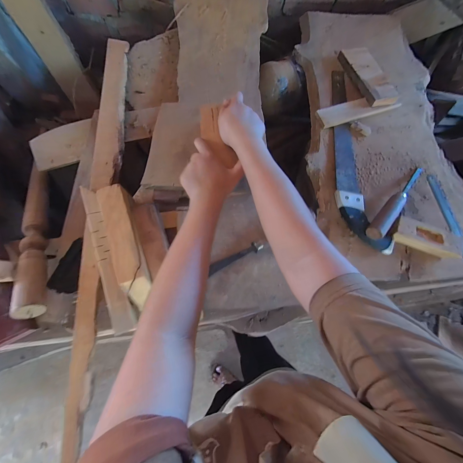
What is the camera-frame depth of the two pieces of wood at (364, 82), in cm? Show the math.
Edge pixels: (316, 114), (397, 90)
True span across the view ≈ 22.6 cm
Span in the image = √((397 − 316)² + (114 − 90)²) = 84 px
Focal length ≈ 210 px
Distance = focal length × true span ÷ span in the image = 210 × 22.6 ÷ 84 = 56.5 cm
